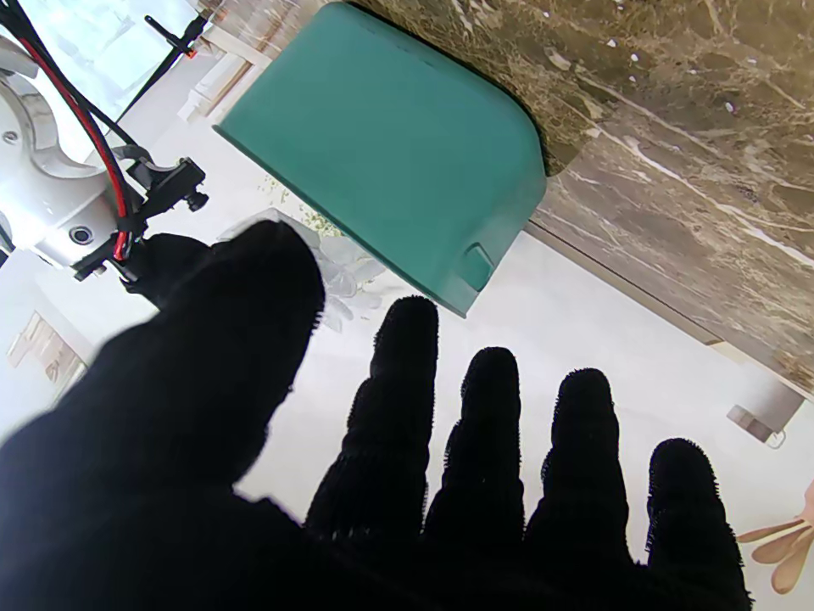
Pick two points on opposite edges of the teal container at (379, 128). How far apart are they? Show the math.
Actual span ≈ 14.2 cm
Opposite edges: (337, 225), (462, 66)
Span in the image = √((462 - 337)² + (225 - 66)²) = 202 px
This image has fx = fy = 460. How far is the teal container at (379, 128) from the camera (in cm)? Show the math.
Distance = focal length × actual span / span in the image = 460 × 14.2 / 202 = 32.3 cm
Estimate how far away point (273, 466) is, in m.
0.729
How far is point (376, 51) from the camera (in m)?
0.345
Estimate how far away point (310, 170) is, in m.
0.334
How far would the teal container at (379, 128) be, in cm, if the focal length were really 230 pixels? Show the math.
Distance = focal length × actual span / span in the image = 230 × 14.2 / 202 = 16.2 cm
